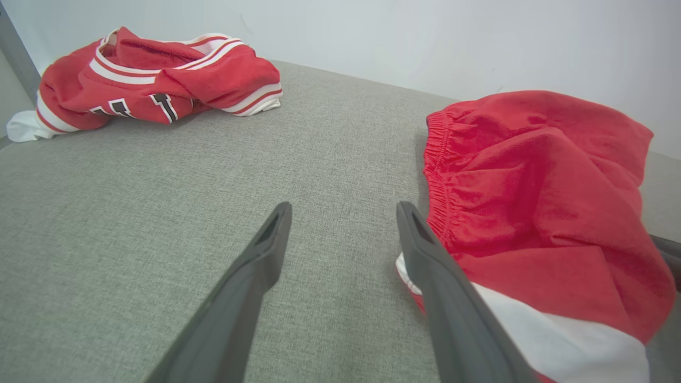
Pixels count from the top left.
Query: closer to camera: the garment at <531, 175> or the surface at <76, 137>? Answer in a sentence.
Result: Out of the garment at <531, 175> and the surface at <76, 137>, closest to the camera is the garment at <531, 175>.
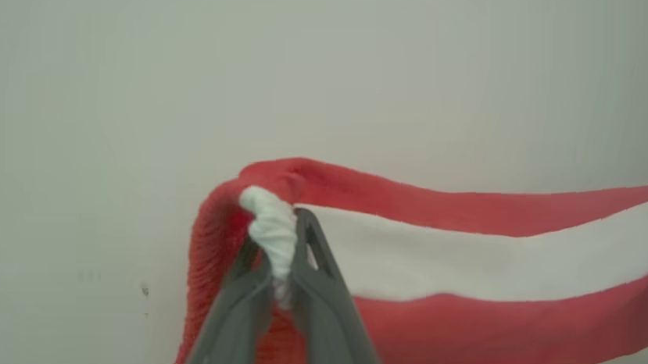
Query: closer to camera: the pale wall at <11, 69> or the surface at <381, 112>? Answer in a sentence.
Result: Out of the pale wall at <11, 69> and the surface at <381, 112>, closest to the camera is the pale wall at <11, 69>.
